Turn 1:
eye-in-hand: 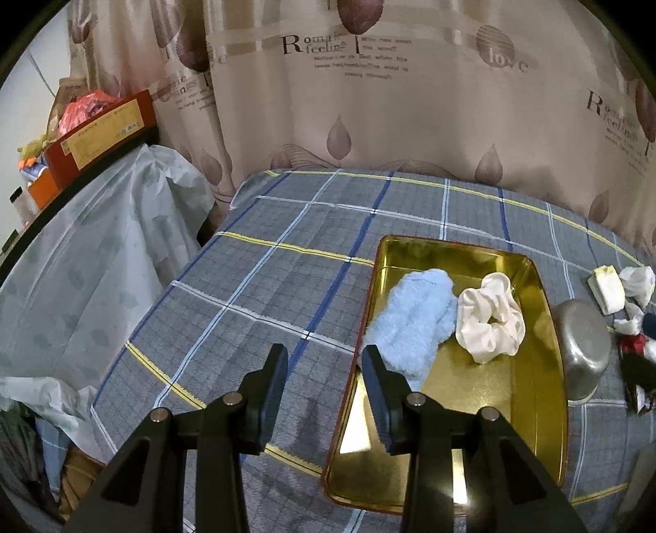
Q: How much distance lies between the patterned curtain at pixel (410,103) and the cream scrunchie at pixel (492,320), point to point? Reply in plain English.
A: Just about 35.2 centimetres.
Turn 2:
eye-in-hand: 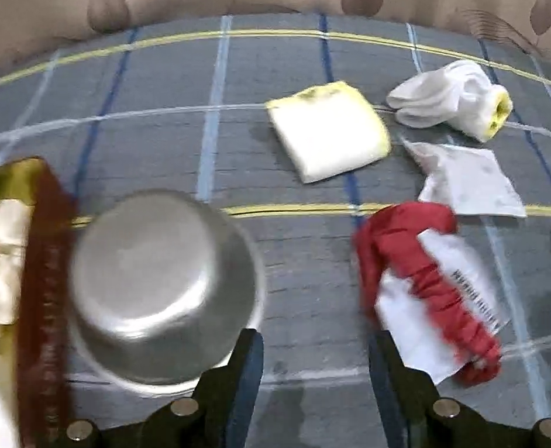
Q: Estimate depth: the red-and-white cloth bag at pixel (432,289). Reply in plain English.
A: Looks like 18.5 centimetres.
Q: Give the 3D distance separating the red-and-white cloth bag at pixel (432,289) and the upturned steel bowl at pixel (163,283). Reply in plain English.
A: Just about 14.4 centimetres.
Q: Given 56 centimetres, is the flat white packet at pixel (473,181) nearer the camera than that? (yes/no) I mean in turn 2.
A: Yes
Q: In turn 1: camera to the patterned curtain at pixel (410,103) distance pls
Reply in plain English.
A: I'd estimate 31.7 centimetres.
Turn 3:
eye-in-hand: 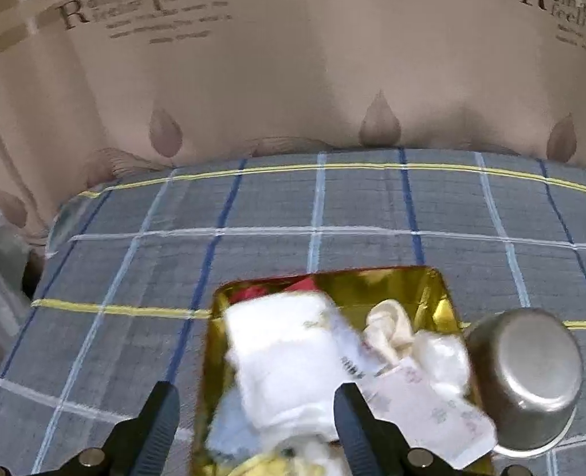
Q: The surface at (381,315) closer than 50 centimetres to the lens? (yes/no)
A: Yes
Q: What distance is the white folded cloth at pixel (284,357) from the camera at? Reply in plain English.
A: About 16.3 centimetres.
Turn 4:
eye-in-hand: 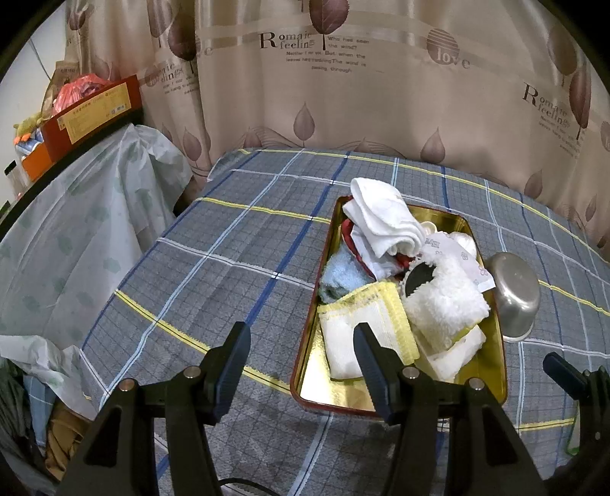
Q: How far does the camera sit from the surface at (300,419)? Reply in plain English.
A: It's about 16.3 centimetres away.
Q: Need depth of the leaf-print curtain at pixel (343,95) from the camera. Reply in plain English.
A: That's 37.7 centimetres.
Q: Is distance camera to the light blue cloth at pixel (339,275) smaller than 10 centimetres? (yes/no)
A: No
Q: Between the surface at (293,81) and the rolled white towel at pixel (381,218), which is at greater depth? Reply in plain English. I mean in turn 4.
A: It's the surface at (293,81).
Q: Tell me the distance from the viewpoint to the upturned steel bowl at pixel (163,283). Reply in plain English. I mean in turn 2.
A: It's about 16.7 centimetres away.
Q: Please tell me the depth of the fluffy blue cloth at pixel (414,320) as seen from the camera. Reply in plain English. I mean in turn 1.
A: About 19.3 centimetres from the camera.
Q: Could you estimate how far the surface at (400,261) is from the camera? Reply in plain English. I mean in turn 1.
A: 26.5 centimetres or so.
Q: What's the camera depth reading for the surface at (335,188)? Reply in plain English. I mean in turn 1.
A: Its depth is about 41.8 centimetres.
